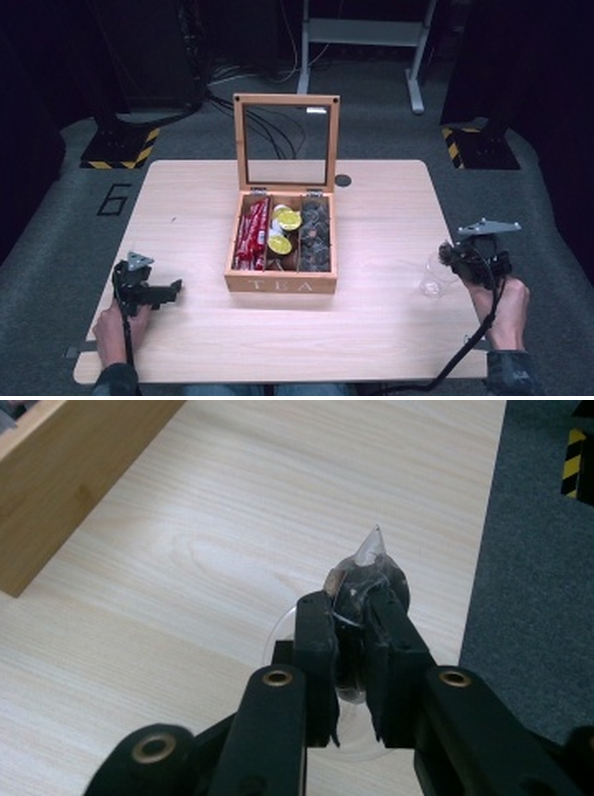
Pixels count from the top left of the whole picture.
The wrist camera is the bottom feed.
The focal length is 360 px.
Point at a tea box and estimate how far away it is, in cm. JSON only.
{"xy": [38, 481], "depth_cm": 22.3}
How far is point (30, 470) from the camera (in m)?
0.21
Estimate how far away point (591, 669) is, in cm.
101.4
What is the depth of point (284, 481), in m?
0.30
